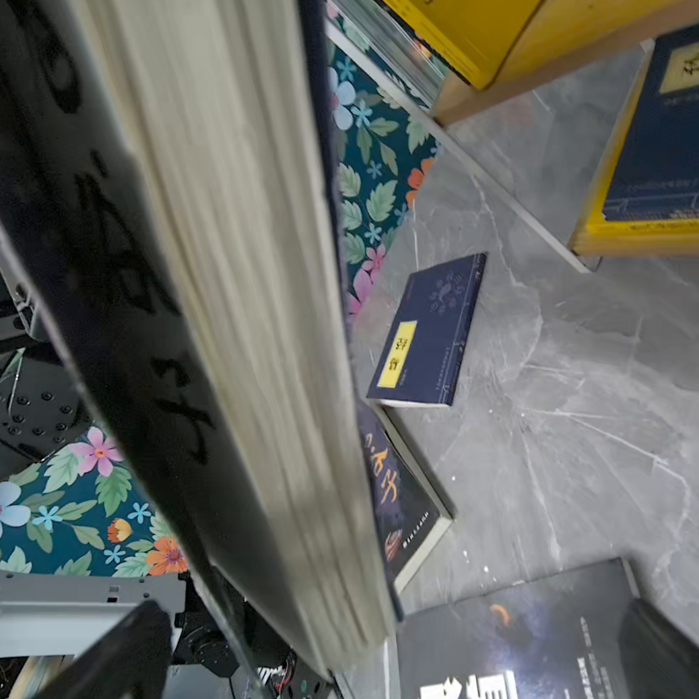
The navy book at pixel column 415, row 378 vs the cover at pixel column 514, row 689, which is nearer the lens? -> cover
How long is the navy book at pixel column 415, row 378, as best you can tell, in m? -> 0.184
